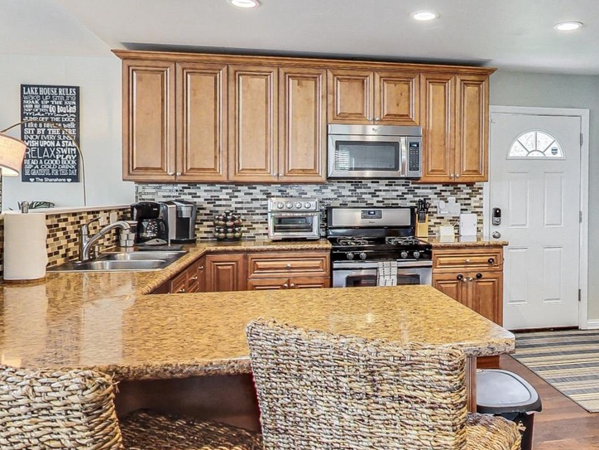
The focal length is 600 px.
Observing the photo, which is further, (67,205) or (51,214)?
(67,205)

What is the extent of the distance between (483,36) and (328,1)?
1207 mm

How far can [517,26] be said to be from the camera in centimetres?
362

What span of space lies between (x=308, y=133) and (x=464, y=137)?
3.99 feet

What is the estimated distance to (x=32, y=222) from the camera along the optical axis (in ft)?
8.75

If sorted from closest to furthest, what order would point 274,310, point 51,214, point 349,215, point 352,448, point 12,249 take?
point 352,448 → point 274,310 → point 12,249 → point 51,214 → point 349,215

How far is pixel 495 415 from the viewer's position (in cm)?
161

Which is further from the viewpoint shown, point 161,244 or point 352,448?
point 161,244

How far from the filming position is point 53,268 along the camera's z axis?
3.20 meters

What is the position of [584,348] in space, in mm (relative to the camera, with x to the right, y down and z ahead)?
(2299, 991, 4512)

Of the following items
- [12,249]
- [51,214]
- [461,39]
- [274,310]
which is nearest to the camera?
[274,310]

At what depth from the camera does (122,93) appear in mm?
4646

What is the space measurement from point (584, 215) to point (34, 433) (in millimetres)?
5155

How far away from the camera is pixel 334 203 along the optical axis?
4838mm

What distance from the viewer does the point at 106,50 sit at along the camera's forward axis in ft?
16.4

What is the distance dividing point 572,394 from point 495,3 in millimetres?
2373

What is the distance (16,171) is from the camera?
10.5ft

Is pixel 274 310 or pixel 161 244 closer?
pixel 274 310

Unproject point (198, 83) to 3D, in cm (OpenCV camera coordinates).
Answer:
(-69, -101, 444)

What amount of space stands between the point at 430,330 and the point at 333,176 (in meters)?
3.06

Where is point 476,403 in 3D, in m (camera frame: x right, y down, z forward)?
(0.52, 0.51, 1.66)

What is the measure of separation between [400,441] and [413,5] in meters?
2.86

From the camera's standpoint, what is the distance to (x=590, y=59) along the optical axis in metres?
4.44
